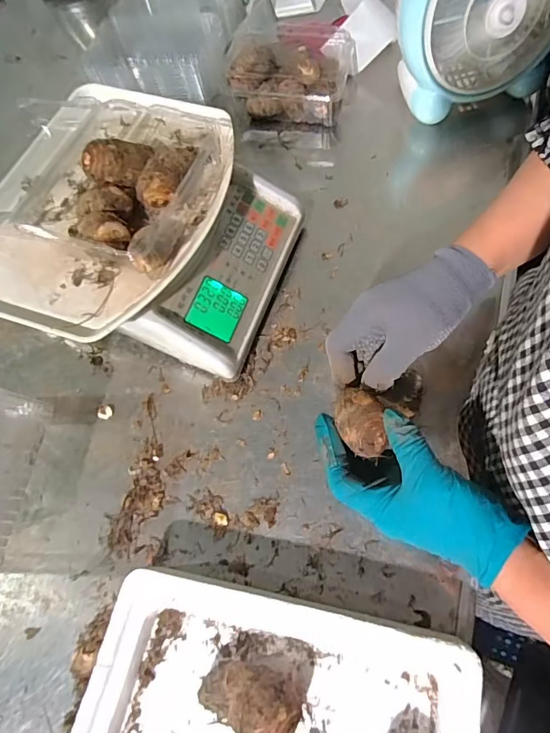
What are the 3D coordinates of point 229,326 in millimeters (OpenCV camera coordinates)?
(-42, -45, 481)

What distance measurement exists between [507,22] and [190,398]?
1.860ft

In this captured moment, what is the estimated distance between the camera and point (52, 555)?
46.4 cm

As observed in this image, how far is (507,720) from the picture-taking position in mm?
479

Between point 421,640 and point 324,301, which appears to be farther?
point 324,301

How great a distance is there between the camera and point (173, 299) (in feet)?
1.504

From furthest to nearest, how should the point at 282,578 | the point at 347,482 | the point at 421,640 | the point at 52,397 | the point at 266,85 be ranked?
the point at 266,85, the point at 52,397, the point at 282,578, the point at 421,640, the point at 347,482

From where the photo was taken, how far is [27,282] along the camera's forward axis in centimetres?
44.1

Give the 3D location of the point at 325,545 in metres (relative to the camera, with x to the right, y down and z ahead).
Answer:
(0.054, 0.169, 0.426)

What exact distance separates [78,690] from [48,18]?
40.19 inches

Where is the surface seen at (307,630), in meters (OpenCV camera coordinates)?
(0.032, 0.213, 0.370)

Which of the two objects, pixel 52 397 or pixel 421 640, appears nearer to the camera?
pixel 421 640

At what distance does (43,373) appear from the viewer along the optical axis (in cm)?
53.8

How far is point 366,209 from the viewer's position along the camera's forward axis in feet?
1.850

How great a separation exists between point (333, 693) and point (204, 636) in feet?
0.384

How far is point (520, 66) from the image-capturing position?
52.1cm

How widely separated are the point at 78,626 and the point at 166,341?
0.269m

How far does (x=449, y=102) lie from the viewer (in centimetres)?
54.8

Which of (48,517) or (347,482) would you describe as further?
(48,517)

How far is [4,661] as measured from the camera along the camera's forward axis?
0.438 meters

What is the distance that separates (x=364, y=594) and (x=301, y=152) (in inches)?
21.86

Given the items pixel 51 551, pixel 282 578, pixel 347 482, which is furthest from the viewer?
pixel 51 551
